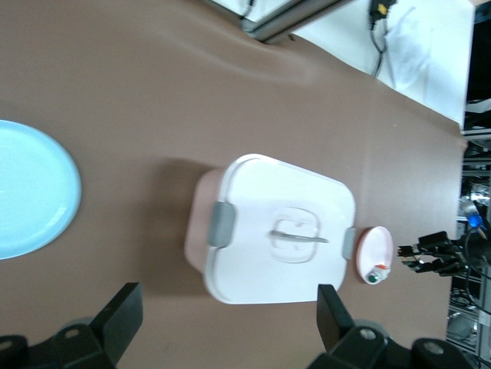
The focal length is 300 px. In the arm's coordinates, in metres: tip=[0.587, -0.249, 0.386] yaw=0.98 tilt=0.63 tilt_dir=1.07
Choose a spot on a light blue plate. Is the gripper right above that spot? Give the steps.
Light blue plate: pixel (40, 178)
Spot straight below the gripper: (100, 222)
Offset right in the picture ≈ -0.080 m
Offset up in the picture ≈ 0.073 m
Picture right, in the arm's axes = (cos(yaw), sin(yaw)) = (cos(0.98), sin(0.98)) = (0.557, 0.830)
Picture up, in the arm's axes = (-sin(yaw), cos(yaw)) = (-0.830, 0.557)
Move = offset right × picture right + offset up × picture up = -0.080 × (0.557, 0.830) + 0.073 × (-0.830, 0.557) = (-0.105, -0.026) m
New position = tip + move = (0.587, -0.249) + (-0.105, -0.026) = (0.482, -0.275) m
Distance to move = √((-0.105)² + (-0.026)²) = 0.108 m
Lined up (within 0.02 m)? 0.108 ≥ 0.02, so no
